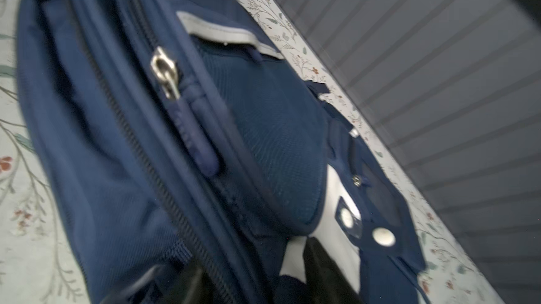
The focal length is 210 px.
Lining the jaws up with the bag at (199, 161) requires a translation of two centimetres left and four centimetres up.
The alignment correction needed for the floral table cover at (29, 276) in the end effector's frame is sixteen centimetres left and seven centimetres down.
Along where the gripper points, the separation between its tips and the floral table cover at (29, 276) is three centimetres.
